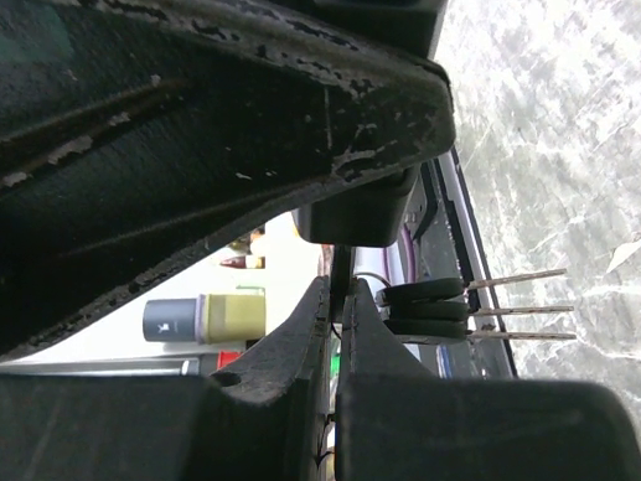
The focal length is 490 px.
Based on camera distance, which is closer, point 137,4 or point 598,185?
point 137,4

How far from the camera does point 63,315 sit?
75 mm

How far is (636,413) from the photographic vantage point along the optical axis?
19.3cm

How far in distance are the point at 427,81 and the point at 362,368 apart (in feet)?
0.150

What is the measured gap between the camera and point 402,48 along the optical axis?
6.4 centimetres

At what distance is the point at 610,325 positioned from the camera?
208mm

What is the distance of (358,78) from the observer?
59mm

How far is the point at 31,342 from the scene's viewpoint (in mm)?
75

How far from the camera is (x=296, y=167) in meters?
0.070

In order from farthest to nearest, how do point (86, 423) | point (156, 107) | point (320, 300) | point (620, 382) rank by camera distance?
point (620, 382), point (320, 300), point (156, 107), point (86, 423)

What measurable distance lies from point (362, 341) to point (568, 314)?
0.188 m

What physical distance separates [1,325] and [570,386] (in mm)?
78

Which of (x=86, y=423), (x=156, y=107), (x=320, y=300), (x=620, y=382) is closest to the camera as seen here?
(x=86, y=423)

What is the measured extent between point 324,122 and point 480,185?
30.2 centimetres

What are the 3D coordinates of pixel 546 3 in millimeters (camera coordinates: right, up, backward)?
(125, 132, -256)

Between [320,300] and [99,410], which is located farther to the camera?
[320,300]

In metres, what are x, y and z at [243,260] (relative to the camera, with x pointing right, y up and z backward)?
(-0.423, -0.112, -2.758)

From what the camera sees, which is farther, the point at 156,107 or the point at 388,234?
the point at 388,234

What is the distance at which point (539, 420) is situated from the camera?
0.031 meters

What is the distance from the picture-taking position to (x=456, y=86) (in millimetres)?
384

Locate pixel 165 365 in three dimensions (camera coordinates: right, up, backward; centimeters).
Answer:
(-76.8, -61.9, -250.9)

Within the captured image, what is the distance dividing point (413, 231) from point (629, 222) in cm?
27.0
